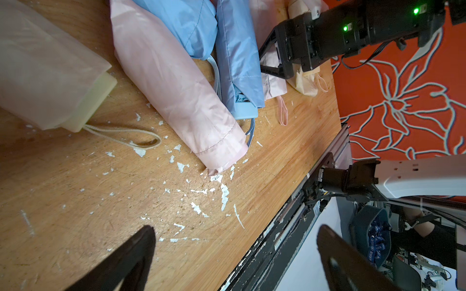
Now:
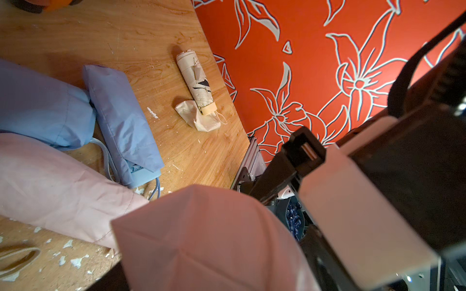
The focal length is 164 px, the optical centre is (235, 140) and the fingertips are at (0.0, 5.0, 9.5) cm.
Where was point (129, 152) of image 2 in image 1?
[239, 77]
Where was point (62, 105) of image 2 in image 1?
[198, 5]
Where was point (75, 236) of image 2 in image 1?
[185, 139]
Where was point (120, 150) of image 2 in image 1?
[232, 74]
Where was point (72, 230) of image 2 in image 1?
[185, 130]
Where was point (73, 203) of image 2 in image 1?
[193, 101]
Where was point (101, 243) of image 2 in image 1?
[201, 157]
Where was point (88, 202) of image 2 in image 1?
[203, 107]
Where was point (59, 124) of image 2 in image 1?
[193, 23]
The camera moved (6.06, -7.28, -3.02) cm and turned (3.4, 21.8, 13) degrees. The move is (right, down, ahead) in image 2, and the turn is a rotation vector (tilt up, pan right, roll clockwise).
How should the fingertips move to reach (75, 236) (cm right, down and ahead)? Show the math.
Same point in image 1: (185, 139)
Lens distortion: small, but non-square pixels can throw off triangulation
Depth by eye: about 18.7 cm
Right of the camera: about -18.4 cm
Down from the camera: about 10.2 cm
Offset = (right, down, depth) - fingertips = (-18.4, 10.2, 18.7) - (0.0, 5.0, 9.5) = (-18.4, 5.2, 9.2) cm
Between the fingers? no
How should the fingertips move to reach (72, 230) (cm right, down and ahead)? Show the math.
Same point in image 1: (185, 130)
Lens distortion: small, but non-square pixels can throw off triangulation
Depth by eye: about 18.0 cm
Right of the camera: about -18.0 cm
Down from the camera: about 9.2 cm
Offset = (right, down, depth) - fingertips = (-18.0, 9.2, 18.0) - (0.0, 5.0, 9.5) = (-18.0, 4.2, 8.5) cm
Between the fingers? no
